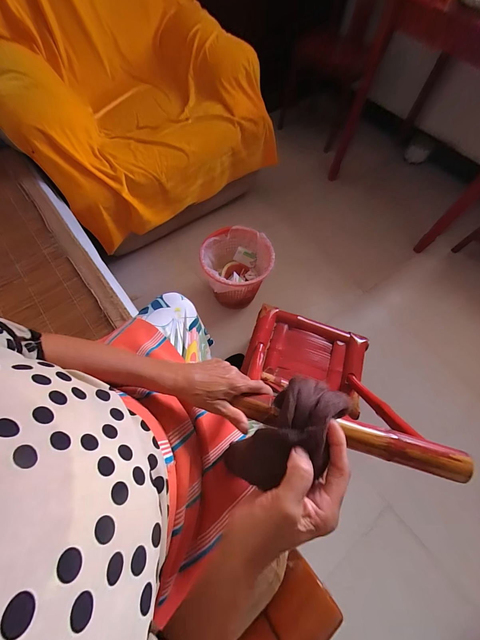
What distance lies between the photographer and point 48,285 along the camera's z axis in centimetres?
71.6

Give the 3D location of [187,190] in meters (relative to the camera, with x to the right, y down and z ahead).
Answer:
(-0.234, -0.575, 1.154)

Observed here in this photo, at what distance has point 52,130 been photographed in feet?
2.81

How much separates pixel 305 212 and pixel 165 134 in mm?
953

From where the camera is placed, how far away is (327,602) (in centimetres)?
41.2

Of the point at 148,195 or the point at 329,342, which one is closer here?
the point at 329,342

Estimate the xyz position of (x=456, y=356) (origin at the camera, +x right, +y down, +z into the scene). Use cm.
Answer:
(109.3, 18.6, 130.9)

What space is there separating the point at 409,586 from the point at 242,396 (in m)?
0.98

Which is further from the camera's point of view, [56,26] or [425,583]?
[56,26]

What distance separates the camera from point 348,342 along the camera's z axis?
2.756ft

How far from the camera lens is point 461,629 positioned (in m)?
0.74

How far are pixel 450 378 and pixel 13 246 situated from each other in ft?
5.98

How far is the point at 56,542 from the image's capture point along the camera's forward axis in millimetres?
158

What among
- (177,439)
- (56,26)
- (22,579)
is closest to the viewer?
(22,579)

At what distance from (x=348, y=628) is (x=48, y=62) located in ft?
7.52

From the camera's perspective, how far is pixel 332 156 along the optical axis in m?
1.76

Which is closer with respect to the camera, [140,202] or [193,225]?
[140,202]

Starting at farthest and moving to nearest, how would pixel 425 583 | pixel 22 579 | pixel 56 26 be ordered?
pixel 56 26 → pixel 425 583 → pixel 22 579

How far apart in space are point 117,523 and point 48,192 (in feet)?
3.56

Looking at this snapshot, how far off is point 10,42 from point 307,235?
5.235 feet

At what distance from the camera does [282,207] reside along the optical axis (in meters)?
1.58

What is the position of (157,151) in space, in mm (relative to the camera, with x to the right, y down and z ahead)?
(-318, -650, 1000)

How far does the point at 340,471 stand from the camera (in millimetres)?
236
